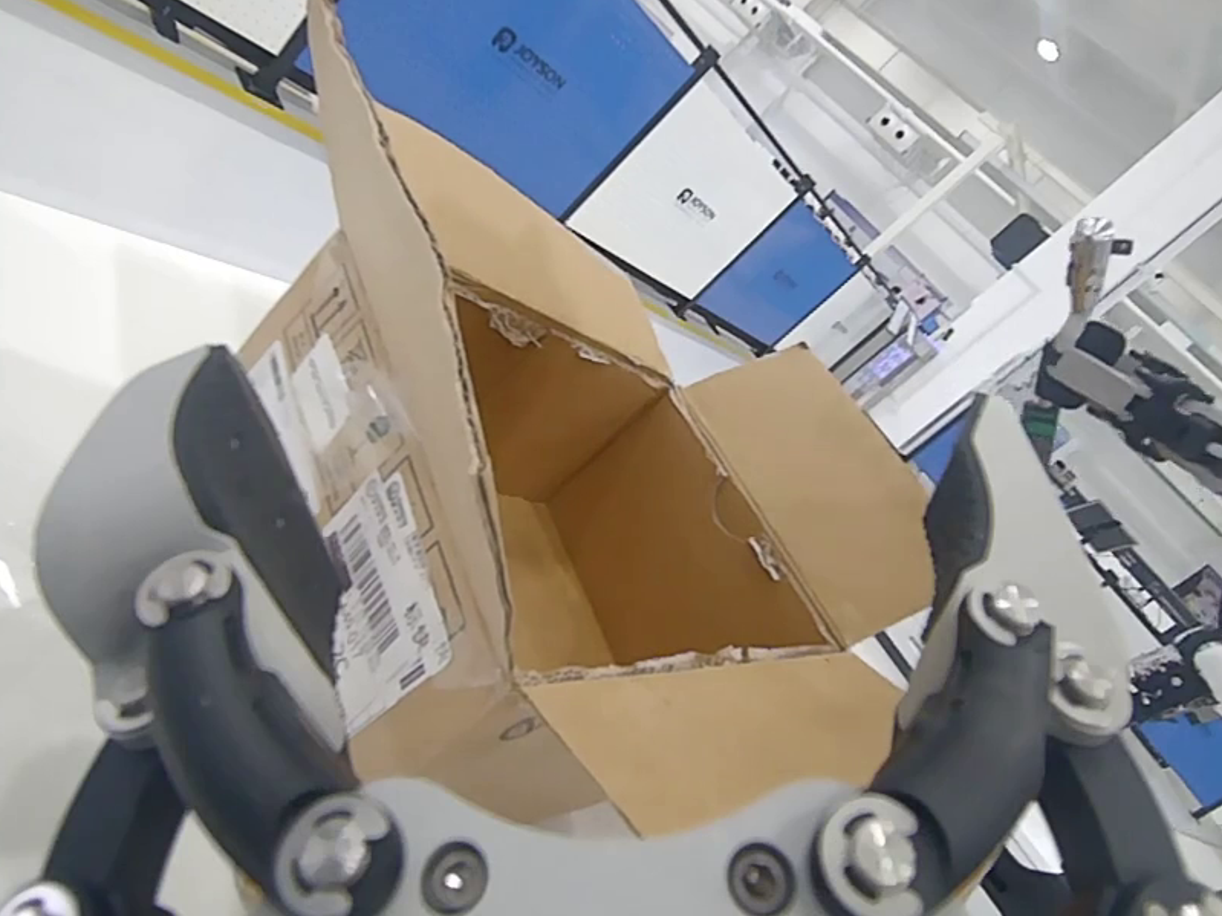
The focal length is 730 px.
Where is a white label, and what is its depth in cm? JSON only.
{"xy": [390, 636], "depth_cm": 25.4}
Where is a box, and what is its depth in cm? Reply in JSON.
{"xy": [635, 575], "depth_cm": 55.3}
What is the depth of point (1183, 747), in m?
5.681
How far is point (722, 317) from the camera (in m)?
4.779
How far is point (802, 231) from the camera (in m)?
4.460
